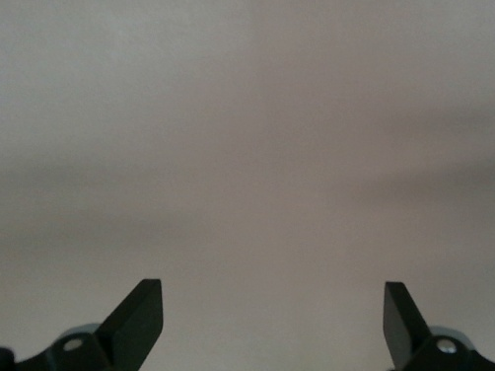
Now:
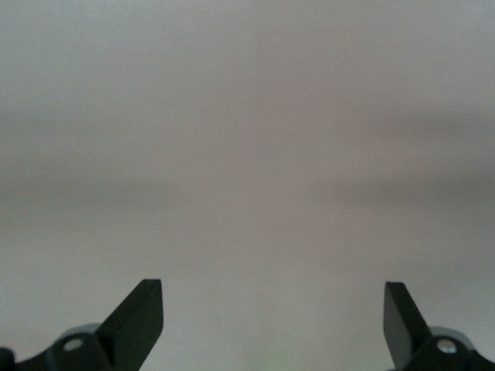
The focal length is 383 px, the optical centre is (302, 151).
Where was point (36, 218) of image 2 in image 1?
[78, 267]
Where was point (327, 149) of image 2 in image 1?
[341, 169]
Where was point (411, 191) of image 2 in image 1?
[430, 200]
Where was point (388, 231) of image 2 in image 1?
[413, 242]
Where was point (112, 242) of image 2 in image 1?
hidden
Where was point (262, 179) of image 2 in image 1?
[283, 205]
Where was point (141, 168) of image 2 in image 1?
[168, 209]
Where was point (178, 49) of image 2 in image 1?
[190, 95]
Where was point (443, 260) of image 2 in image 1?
[472, 265]
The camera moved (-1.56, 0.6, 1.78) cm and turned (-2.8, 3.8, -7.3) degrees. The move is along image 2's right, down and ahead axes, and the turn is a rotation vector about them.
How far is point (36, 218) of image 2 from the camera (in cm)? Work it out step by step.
Same point in image 1: (78, 267)
Lens distortion: small
Without the rotation = (78, 267) rotated by (2.8, -3.8, 7.3) degrees = (33, 220)
Disparity in x = 33 − 36 = -3 px, too small to triangulate
Depth by eye ≈ 51.8 cm
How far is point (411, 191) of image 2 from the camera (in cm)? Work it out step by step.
Same point in image 1: (430, 200)
Lens distortion: small
Without the rotation = (430, 200) rotated by (2.8, -3.8, 7.3) degrees = (396, 194)
Disparity in x = 396 − 411 = -15 px
Pixels from centre = 396 − 302 = 94 px
Depth = (focal length × move right − pixels from centre × move ahead) ÷ disparity = (383 × (-1.56) − 94 × 1.78) ÷ (-15) = (-597.48 − 167.32) ÷ (-15) = -764.8 ÷ (-15) = 51.0 cm
